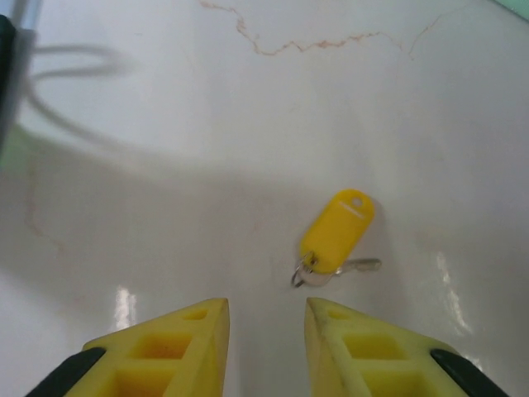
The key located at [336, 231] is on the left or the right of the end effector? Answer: right
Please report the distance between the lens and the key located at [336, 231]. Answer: 15.8 cm
